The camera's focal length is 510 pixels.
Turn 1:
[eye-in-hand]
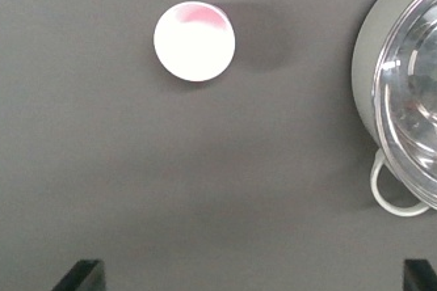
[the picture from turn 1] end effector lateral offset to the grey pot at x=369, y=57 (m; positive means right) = +0.101
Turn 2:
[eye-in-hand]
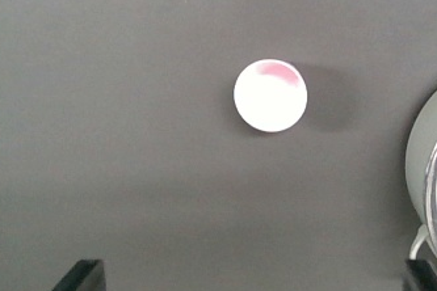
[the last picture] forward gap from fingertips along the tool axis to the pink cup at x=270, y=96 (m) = 0.441
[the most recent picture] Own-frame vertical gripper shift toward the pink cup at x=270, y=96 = up
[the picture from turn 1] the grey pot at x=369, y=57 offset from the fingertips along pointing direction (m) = 0.328
